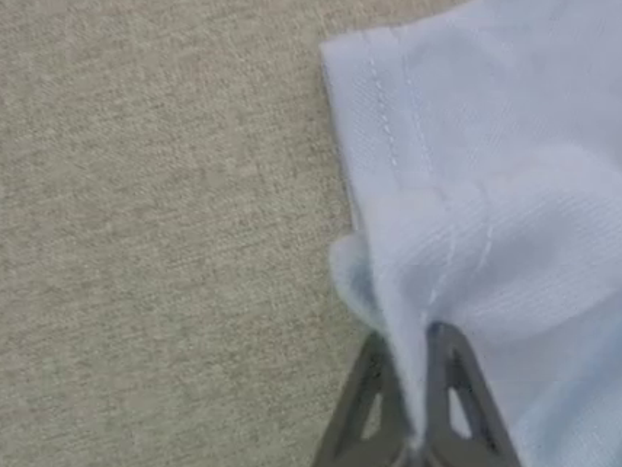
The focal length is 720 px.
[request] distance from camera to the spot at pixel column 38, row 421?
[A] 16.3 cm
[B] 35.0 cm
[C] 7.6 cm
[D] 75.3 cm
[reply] [A]
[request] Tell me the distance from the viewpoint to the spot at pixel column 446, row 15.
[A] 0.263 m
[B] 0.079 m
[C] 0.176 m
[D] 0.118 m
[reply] [C]
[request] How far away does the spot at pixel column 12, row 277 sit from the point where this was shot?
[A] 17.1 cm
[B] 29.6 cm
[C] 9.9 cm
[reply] [A]
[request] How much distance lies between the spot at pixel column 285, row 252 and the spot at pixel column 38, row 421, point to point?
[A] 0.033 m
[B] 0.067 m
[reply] [B]
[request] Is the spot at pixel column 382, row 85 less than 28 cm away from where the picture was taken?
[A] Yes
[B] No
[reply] [A]
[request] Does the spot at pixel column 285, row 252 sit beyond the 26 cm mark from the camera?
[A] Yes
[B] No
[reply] [B]
